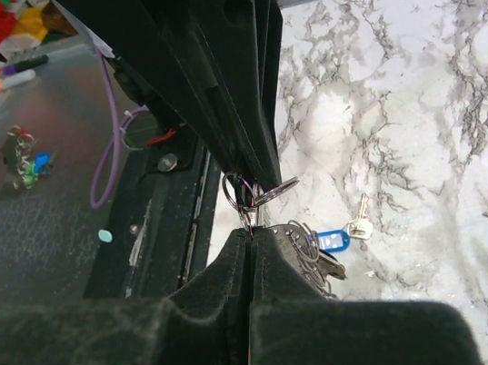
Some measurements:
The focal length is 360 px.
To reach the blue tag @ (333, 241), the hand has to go right.
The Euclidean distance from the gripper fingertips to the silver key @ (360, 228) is 23.8cm.
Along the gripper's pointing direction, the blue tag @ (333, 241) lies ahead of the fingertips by 11.4cm.
